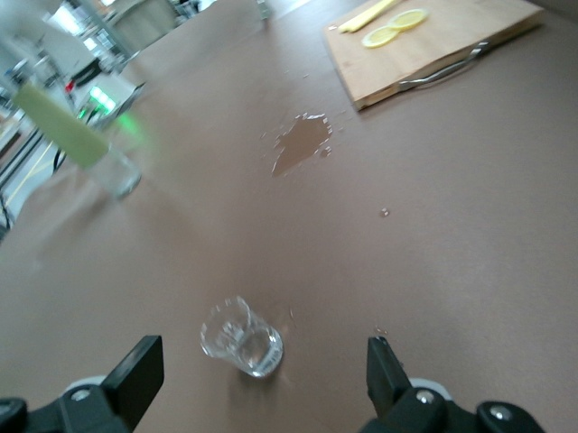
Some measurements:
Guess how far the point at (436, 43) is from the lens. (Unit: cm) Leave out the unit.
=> 47.4
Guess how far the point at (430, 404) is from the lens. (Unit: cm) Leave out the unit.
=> 10.1
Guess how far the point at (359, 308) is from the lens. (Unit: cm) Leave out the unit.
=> 30.0
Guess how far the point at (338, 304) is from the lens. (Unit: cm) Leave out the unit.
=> 31.3
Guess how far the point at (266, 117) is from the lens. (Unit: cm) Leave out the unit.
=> 61.1
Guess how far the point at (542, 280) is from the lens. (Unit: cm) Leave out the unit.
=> 24.7
